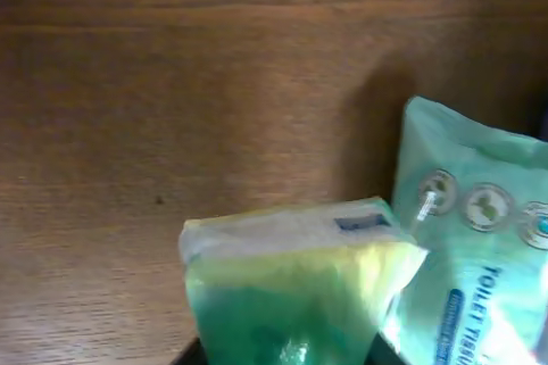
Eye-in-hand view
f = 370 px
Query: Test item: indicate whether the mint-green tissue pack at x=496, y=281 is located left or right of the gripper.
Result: Right
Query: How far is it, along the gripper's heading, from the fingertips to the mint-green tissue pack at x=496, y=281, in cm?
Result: Approximately 1.4 cm
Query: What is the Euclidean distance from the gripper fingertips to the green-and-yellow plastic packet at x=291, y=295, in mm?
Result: Approximately 34 mm
